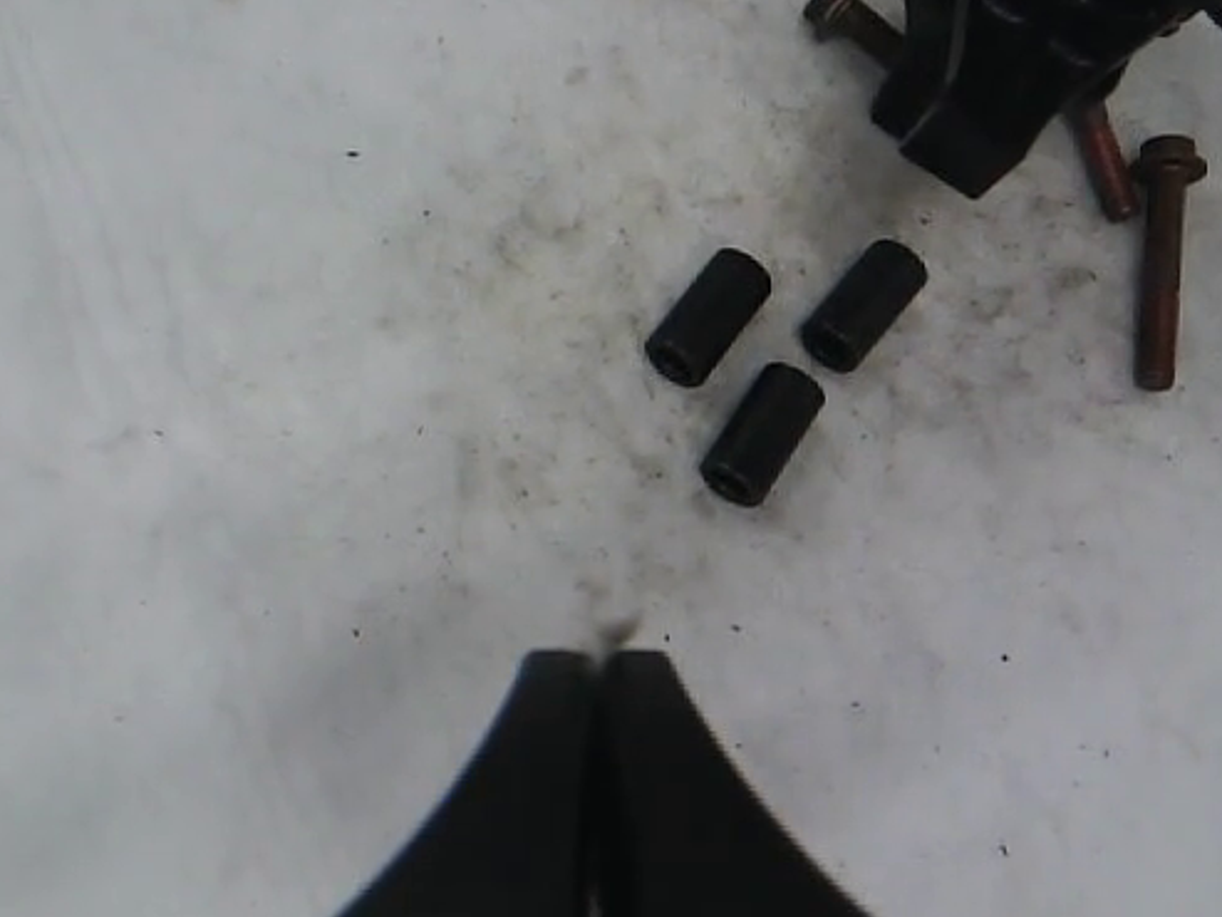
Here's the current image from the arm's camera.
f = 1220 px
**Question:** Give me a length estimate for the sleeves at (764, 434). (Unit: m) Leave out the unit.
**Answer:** 0.04

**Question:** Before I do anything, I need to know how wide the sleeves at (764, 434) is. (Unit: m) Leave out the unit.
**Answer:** 0.02

